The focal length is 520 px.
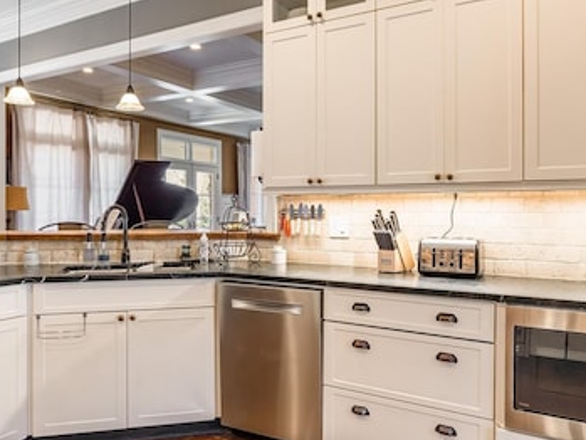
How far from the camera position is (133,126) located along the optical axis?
726cm

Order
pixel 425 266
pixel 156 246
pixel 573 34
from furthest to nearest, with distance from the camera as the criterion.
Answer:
pixel 156 246 → pixel 425 266 → pixel 573 34

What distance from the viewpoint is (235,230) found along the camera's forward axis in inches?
138

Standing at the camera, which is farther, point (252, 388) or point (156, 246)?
point (156, 246)

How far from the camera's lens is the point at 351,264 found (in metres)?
3.18

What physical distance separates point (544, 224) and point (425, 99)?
2.84 ft

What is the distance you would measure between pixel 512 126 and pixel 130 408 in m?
2.39

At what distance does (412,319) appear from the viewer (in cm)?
236

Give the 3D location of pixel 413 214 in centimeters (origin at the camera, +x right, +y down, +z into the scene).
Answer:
(69, -3, 301)

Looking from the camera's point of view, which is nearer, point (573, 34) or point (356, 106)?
point (573, 34)

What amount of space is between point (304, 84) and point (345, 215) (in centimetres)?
82

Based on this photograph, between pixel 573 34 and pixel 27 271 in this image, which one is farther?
pixel 27 271

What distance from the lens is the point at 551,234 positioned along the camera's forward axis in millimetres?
2654

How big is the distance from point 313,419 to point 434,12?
2.10 meters

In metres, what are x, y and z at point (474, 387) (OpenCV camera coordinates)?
(0.76, 0.70, 2.23)

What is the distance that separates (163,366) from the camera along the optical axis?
9.25 ft

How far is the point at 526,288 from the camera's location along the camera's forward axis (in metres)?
2.33

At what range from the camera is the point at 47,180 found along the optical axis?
6.10 m

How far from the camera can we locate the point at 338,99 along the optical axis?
288 cm

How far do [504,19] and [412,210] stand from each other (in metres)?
1.08

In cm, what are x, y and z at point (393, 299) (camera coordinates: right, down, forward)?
(46, 36, 240)

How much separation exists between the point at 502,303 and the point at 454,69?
44.9 inches

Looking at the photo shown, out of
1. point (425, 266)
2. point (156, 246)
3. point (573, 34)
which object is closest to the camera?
point (573, 34)
